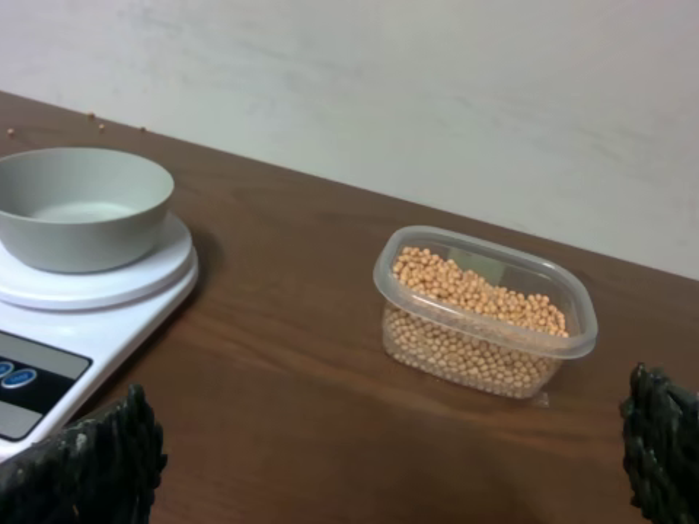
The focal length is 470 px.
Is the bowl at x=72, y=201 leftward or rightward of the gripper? Left
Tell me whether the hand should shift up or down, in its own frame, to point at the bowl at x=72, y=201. Down
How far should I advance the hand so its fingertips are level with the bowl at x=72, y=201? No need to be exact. About 276 millimetres
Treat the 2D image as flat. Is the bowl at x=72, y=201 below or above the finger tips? Above
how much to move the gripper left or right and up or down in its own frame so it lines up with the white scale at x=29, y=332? Left: 210 millimetres, then down: 85 millimetres
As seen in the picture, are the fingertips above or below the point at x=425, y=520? Above
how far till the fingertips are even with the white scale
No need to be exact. About 163 millimetres
